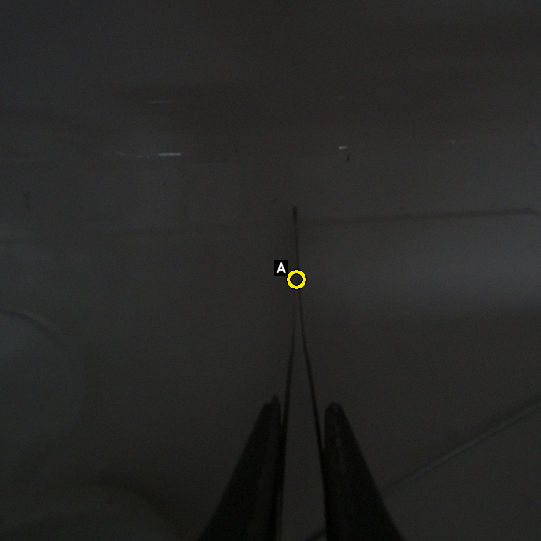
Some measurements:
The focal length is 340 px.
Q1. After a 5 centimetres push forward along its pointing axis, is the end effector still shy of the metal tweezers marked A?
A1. no

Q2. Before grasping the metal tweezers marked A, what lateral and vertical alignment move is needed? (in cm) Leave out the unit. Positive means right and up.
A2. [-0.1, +2.9]

